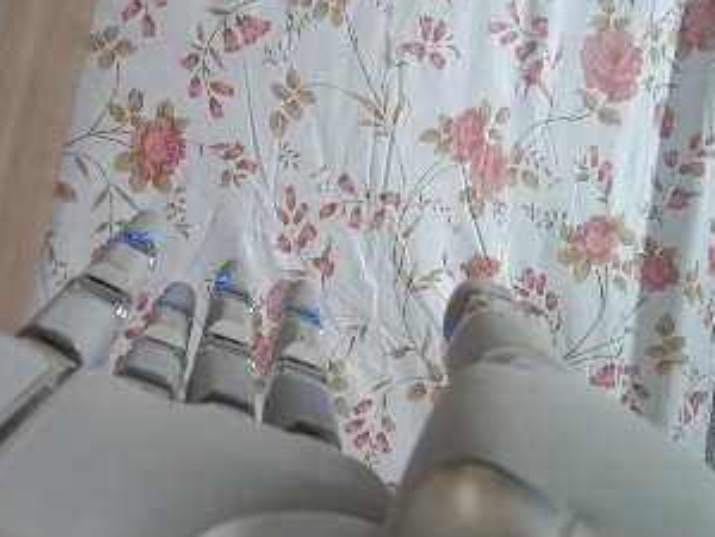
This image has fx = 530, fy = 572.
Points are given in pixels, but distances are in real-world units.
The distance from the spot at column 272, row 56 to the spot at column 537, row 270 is 38.9 cm.
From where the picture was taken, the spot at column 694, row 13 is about 81.6 cm away.
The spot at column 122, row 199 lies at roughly 50.3 cm from the camera.
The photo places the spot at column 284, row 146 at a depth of 57.6 cm.
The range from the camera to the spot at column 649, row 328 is 76.8 cm.
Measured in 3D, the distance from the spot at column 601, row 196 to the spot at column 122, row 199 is 56.7 cm.
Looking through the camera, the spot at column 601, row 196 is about 72.6 cm away.
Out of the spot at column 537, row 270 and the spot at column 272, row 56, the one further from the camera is the spot at column 537, row 270.
